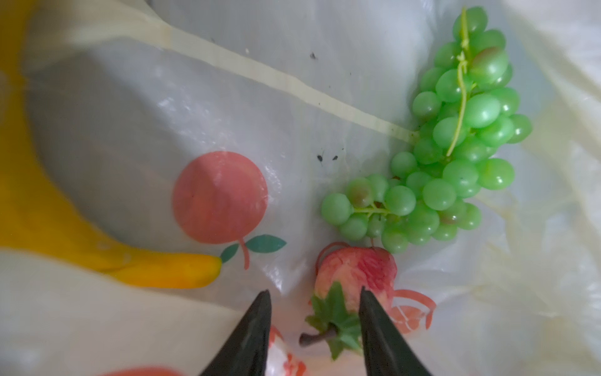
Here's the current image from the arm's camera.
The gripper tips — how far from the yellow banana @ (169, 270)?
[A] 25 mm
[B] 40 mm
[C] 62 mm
[C]
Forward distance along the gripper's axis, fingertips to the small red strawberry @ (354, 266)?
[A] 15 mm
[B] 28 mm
[B]
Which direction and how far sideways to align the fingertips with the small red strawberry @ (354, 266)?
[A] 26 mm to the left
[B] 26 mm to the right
[B]
